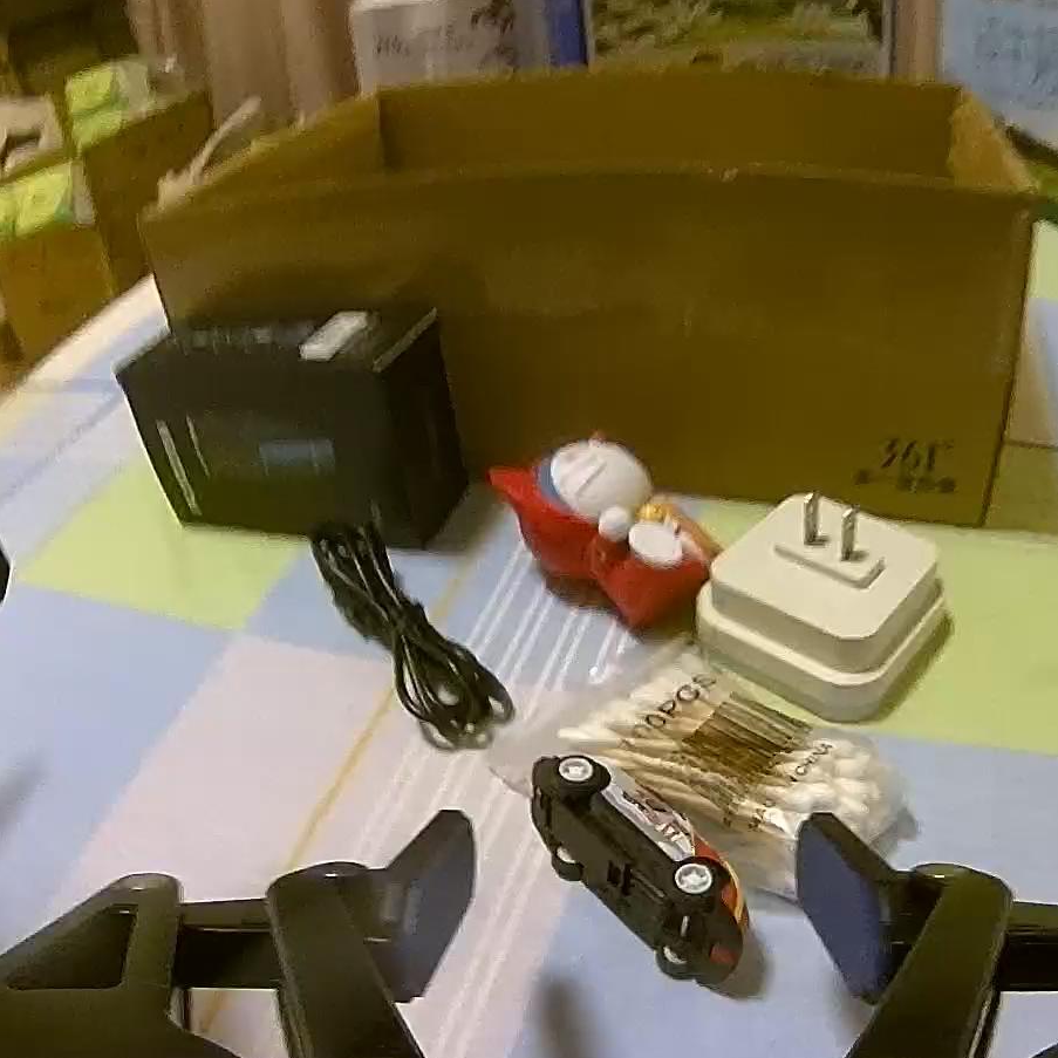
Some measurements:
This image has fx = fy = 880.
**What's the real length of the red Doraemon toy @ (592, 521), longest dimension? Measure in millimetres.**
64 millimetres

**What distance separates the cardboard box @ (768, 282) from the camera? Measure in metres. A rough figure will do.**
0.26 metres

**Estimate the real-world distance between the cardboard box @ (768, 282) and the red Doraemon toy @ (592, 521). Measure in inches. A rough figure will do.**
4 inches

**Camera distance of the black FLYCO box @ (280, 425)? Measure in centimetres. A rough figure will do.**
29 centimetres

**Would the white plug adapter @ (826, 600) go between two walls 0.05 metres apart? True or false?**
false

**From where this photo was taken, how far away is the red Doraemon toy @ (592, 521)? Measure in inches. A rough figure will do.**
10 inches

